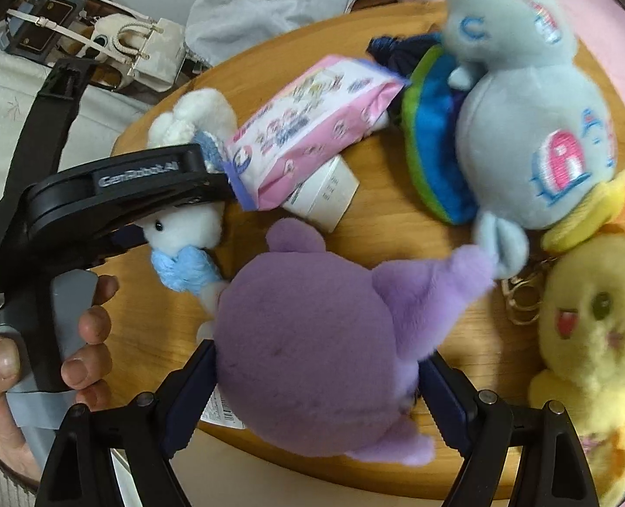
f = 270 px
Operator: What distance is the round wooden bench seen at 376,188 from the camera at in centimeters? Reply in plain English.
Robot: It's roughly 16.7 cm from the lens.
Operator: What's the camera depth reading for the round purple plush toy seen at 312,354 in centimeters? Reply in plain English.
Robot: Around 9.0 cm.
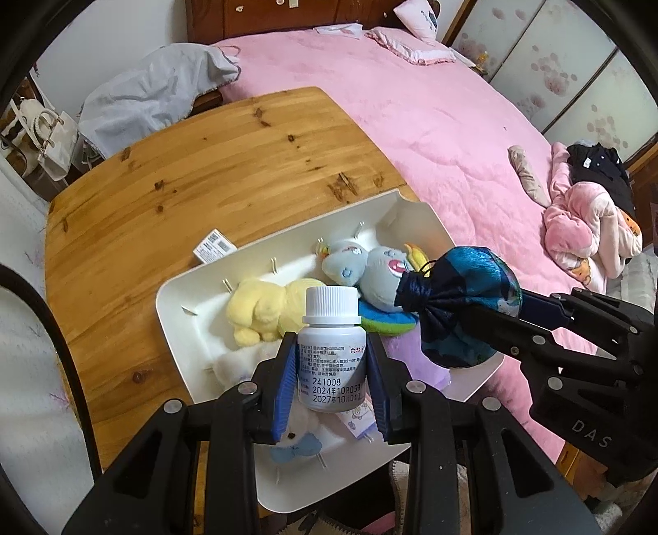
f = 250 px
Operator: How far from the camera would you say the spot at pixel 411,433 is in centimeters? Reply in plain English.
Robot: Maybe 6.2 cm.
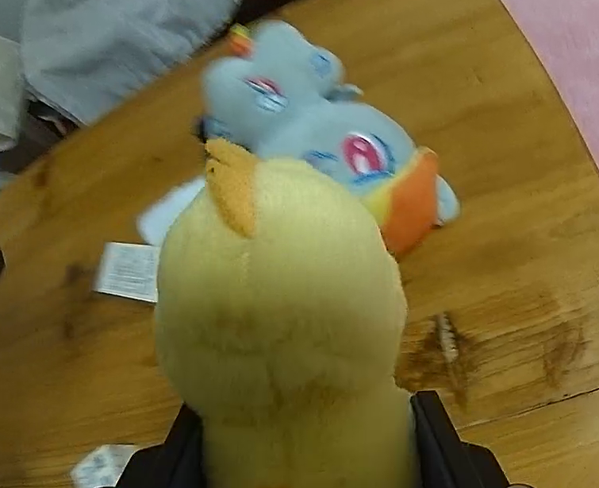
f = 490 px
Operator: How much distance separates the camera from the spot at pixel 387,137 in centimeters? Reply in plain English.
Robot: About 21.8 cm from the camera.
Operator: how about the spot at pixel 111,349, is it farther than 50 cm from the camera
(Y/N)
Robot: N
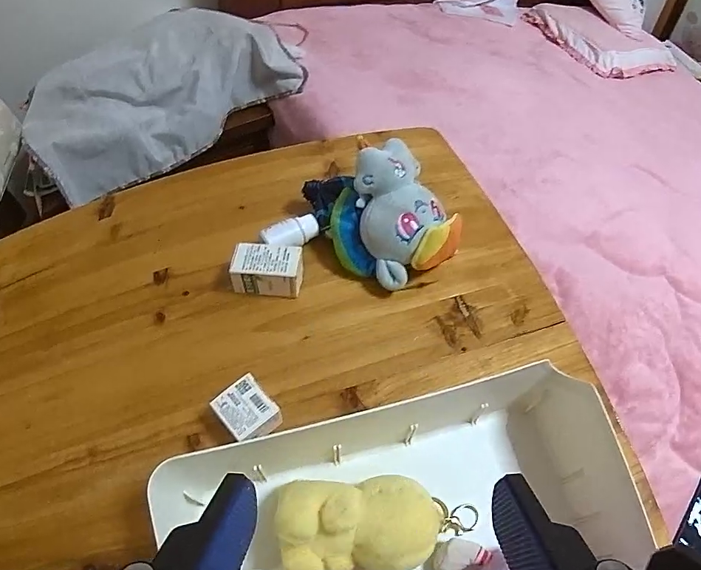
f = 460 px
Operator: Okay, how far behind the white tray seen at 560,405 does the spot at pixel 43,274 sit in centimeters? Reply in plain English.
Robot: My estimate is 9.7 cm.
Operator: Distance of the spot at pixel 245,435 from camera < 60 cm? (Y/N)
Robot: Y
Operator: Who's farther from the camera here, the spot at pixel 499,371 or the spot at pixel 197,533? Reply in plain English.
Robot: My answer is the spot at pixel 499,371.
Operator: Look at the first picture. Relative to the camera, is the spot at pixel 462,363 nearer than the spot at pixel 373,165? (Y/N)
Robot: Y
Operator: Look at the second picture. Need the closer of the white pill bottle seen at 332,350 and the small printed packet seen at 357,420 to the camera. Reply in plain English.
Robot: The closer one is the white pill bottle.
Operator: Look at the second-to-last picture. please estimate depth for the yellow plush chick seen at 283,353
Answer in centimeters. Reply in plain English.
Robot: Maybe 8.3 cm.
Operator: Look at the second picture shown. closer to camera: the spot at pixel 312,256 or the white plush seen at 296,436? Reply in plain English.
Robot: It looks like the white plush seen at 296,436 is nearer.
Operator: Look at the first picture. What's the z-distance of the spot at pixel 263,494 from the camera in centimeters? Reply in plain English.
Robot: Looks like 12.6 cm.
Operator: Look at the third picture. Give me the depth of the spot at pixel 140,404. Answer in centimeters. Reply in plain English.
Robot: Its depth is about 29.5 cm.
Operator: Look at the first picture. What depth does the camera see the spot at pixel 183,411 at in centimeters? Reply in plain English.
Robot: Roughly 7.0 cm from the viewpoint.
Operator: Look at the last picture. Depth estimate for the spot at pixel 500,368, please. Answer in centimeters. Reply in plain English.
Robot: 36.7 cm or so.
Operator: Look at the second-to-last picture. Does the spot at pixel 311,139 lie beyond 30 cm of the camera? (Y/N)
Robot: N
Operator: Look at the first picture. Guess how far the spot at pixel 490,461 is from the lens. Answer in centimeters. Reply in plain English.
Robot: Close to 4.0 cm.
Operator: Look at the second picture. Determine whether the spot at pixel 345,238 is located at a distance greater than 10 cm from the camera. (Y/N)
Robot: Y
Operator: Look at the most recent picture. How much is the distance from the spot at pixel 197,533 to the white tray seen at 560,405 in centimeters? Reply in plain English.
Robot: Straight line: 28.0 cm.
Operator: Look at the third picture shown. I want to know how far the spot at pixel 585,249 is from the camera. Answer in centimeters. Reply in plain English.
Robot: Its depth is about 20.7 cm.
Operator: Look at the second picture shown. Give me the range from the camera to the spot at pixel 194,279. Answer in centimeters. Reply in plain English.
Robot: Around 22.6 cm.
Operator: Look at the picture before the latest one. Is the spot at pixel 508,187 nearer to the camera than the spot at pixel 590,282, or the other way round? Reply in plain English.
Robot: The spot at pixel 590,282 is nearer.
